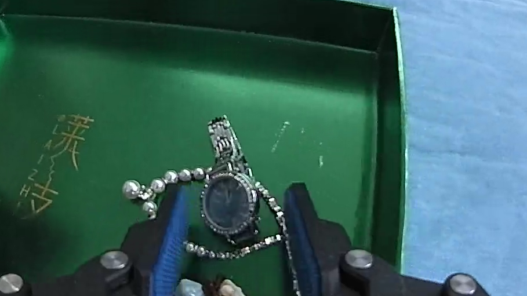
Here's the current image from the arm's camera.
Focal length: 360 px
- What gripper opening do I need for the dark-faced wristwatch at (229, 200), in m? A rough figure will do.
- approximately 0.02 metres
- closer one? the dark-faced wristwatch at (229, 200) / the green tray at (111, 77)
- the dark-faced wristwatch
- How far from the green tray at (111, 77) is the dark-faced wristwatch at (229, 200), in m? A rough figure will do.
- approximately 0.10 metres
